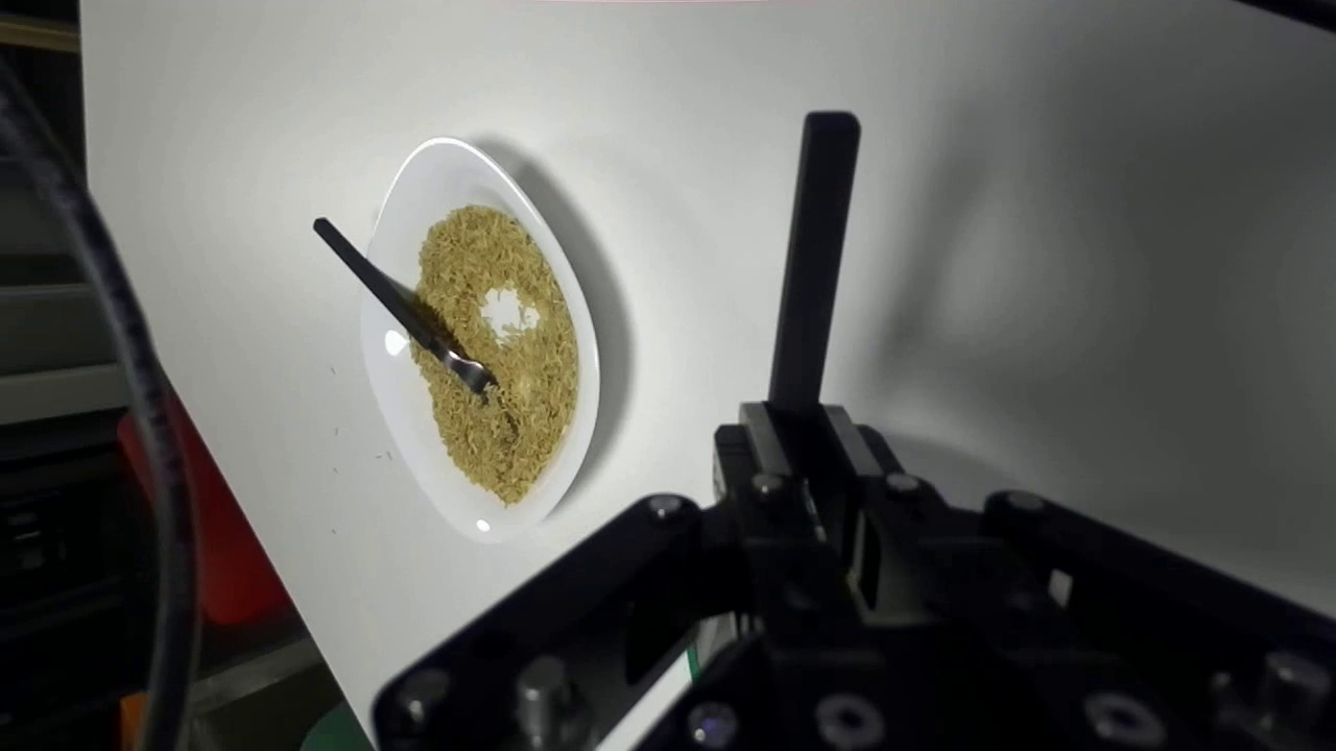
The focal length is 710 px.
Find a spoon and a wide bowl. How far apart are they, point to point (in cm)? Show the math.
Spoon: at (475, 377), depth ≈ 43.9 cm
Wide bowl: at (447, 178), depth ≈ 40.7 cm
Gap across the image ≈ 11.3 cm
Depth gap = 43.9 − 40.7 = 3.2 cm
Straight-line distance = √(gap across the image² + depth gap²) = √(11.3² + 3.2²) = 11.7 cm
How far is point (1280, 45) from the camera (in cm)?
18.8
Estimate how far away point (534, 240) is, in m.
0.36
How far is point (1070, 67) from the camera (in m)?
0.22
